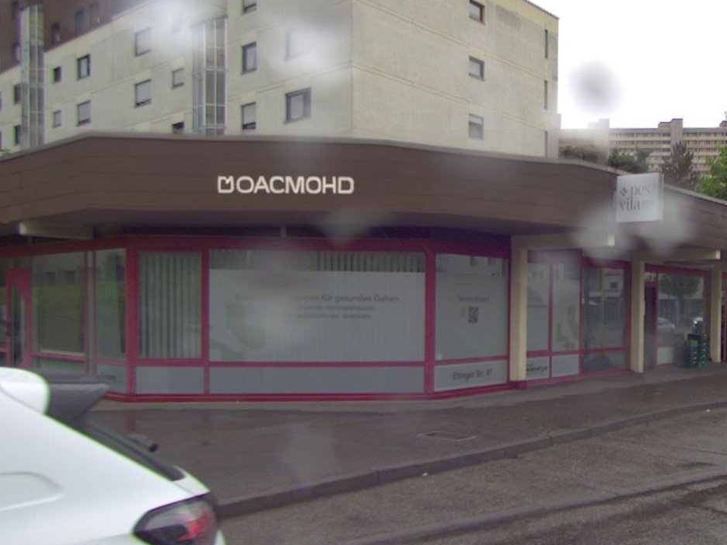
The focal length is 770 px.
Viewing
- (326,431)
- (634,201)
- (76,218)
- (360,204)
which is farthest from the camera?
(76,218)

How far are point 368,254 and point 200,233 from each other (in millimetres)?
2816

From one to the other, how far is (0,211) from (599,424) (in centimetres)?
1070

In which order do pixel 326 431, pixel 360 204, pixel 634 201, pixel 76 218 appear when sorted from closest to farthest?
pixel 326 431, pixel 360 204, pixel 634 201, pixel 76 218

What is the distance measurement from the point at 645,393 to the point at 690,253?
5.62 meters

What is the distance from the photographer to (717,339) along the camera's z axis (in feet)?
71.6

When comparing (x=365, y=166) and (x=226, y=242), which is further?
(x=226, y=242)

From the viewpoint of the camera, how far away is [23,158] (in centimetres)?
1362

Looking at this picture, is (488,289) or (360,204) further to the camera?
(488,289)

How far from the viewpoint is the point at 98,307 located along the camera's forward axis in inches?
572

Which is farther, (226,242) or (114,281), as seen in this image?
(114,281)

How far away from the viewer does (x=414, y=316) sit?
13408mm

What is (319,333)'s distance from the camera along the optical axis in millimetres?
13448

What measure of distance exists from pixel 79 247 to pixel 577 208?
8.95m

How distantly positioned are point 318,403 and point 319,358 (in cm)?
100

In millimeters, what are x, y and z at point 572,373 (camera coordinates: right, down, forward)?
(4595, 2126, 16456)

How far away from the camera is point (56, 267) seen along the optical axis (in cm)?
1607

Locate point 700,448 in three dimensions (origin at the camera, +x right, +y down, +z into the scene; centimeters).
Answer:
(415, 209, 895)

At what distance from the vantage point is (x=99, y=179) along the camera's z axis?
12373 millimetres

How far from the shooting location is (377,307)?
1344cm

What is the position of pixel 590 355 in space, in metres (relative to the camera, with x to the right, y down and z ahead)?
(5.15, 1.80, 16.99)

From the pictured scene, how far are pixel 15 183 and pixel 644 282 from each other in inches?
531

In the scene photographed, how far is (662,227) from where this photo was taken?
14728 mm
